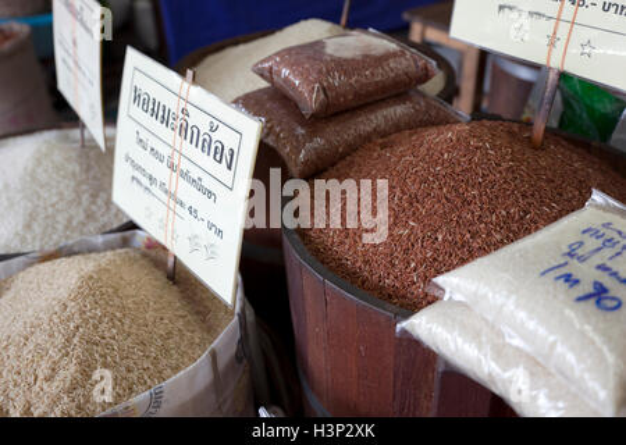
hey which is further back, the hanging price tag at (185,170) or the clear plastic bag of rice at (494,360) Answer: the hanging price tag
the depth at point (558,245)? Answer: about 82.6 centimeters
is point (490,39) further away than 200 centimeters from cam Answer: no
